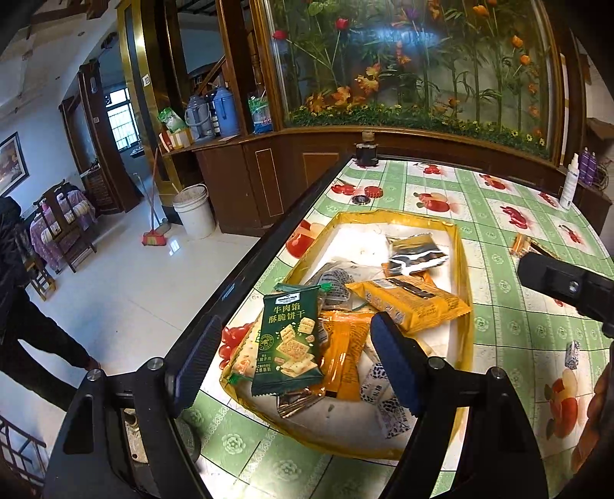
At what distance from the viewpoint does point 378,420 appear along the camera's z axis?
0.150 meters

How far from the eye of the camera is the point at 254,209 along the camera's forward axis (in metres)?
1.589

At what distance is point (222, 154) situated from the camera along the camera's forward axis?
139.9 cm

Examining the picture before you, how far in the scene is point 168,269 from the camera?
5.340ft

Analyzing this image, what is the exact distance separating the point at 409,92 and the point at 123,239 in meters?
2.962

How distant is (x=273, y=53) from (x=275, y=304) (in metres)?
1.521

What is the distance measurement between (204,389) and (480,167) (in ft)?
4.829

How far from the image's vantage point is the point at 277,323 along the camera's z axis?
0.583 ft

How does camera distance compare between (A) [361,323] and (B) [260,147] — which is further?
(B) [260,147]

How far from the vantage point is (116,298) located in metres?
1.432

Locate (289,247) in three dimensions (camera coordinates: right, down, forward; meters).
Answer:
(-0.009, -0.006, 0.337)

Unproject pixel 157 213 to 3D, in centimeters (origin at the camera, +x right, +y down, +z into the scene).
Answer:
(-150.2, -42.0, 224.6)

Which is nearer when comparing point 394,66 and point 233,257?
point 394,66

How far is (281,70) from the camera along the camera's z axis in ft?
3.715

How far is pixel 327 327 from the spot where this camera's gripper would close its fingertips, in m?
0.071

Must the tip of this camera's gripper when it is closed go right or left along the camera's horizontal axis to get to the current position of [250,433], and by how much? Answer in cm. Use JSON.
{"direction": "left", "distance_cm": 3.9}

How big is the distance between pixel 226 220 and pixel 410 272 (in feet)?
5.545

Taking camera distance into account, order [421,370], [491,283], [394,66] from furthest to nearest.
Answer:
[394,66]
[491,283]
[421,370]

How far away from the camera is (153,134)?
160.3 cm

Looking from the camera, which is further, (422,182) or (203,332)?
(422,182)

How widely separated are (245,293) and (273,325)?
11.1 cm

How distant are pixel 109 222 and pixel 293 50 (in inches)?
132.55

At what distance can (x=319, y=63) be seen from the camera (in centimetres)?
103.3

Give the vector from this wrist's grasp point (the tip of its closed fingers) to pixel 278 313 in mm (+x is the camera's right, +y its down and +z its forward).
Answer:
(-13, 14, 54)

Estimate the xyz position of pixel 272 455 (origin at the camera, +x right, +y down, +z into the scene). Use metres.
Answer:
(-0.019, 0.167, 0.140)

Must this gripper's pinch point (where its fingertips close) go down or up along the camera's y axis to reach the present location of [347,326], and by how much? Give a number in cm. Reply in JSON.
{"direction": "down", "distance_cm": 2.8}

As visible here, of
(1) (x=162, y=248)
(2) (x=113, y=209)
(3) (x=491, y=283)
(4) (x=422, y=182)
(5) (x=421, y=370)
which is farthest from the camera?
(2) (x=113, y=209)
